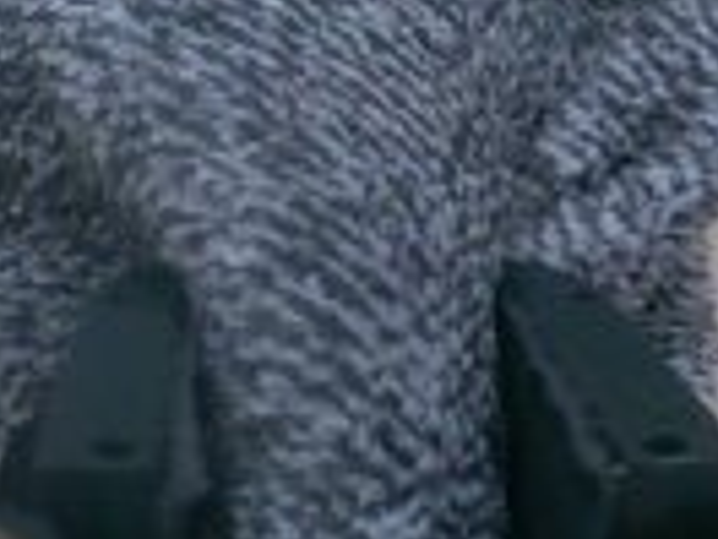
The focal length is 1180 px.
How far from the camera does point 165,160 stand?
0.091 m

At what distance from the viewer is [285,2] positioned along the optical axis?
0.097 m

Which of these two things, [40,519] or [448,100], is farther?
[448,100]

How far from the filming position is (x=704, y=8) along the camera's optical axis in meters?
0.108

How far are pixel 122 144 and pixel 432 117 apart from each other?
2.5 cm

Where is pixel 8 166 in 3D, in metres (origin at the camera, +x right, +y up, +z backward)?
(-0.032, 0.009, -0.103)

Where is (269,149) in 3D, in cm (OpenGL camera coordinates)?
(-0.7, 0.9, -9.1)

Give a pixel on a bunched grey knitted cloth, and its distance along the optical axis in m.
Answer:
[301, 95], 0.093 m

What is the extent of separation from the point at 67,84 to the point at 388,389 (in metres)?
0.037

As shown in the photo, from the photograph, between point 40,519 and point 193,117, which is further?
point 193,117

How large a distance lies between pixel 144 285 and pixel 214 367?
1.1cm

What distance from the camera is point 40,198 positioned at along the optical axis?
10.4cm

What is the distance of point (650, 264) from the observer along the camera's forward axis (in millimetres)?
110

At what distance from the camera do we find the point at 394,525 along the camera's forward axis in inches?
3.09

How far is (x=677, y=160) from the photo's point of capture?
11.0cm

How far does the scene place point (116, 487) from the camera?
6.9cm

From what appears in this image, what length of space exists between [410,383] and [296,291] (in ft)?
0.034
